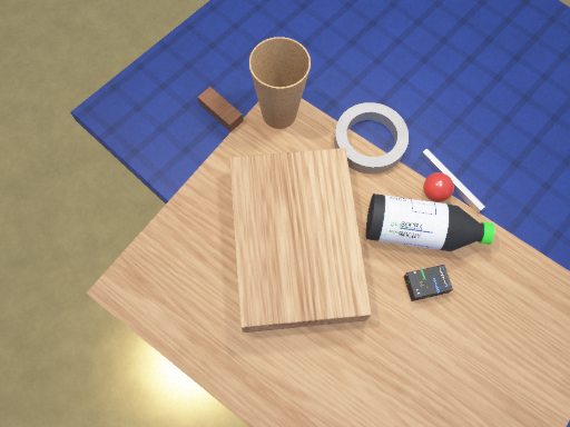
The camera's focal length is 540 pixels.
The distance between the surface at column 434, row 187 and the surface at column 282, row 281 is 25.5cm.
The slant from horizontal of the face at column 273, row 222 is 0 deg.
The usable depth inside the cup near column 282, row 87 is 12.3cm.
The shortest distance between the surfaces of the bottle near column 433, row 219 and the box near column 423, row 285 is 1.9cm.
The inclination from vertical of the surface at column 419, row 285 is 90 deg.
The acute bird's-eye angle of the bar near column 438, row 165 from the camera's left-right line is 51 deg.
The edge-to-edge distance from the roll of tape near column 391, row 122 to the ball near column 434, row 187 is 4.9cm.
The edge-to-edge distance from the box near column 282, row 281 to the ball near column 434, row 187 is 10.8cm.
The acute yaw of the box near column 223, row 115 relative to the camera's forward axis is 49 deg.
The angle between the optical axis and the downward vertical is 21 deg.
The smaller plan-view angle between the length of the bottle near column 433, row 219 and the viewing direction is 84 deg.
